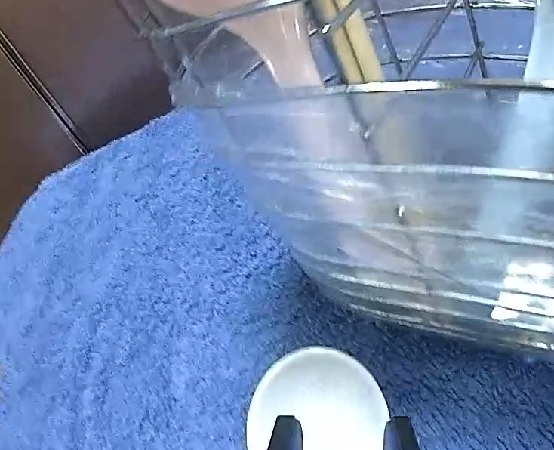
the depth at point (450, 273)?
A. 12 cm
B. 56 cm
C. 26 cm
D. 6 cm
A
What is the distance between the camera and point (367, 223)?
A. 12 cm
B. 22 cm
A
Check which of point (274, 104) and point (19, 109) is farther from the camera.
A. point (274, 104)
B. point (19, 109)
B
